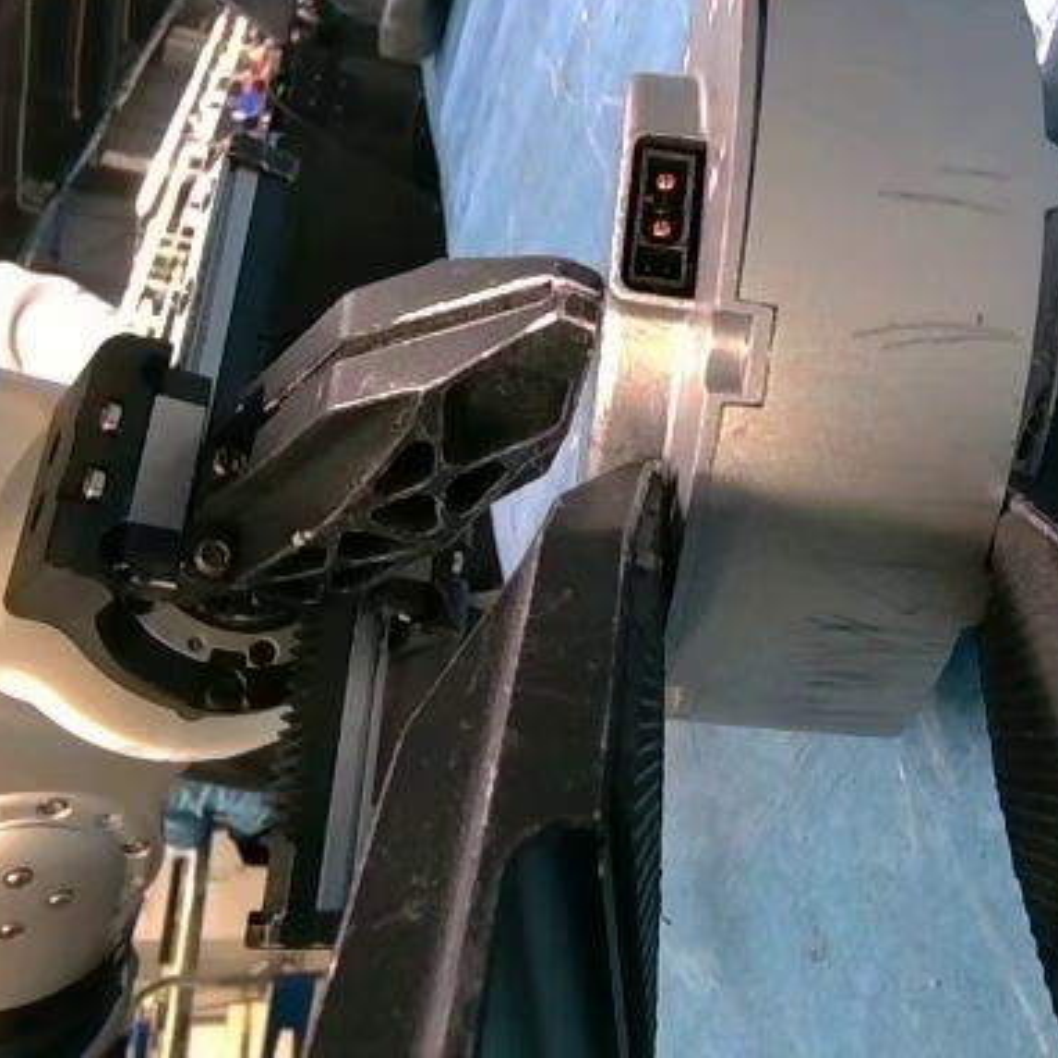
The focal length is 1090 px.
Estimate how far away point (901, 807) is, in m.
0.124
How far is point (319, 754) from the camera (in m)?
0.148
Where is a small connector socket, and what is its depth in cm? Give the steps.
Pixel: (666, 211)
Edge pixels: (657, 293), (667, 141)
Size in pixels = sqrt((667 - 657)^2 + (293 - 141)^2) = 152 px
Actual size: about 1.4 cm
Distance from the camera = focal length * actual size / size in pixels = 1090 * 1.4 / 152 = 10.0 cm
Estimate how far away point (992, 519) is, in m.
0.085
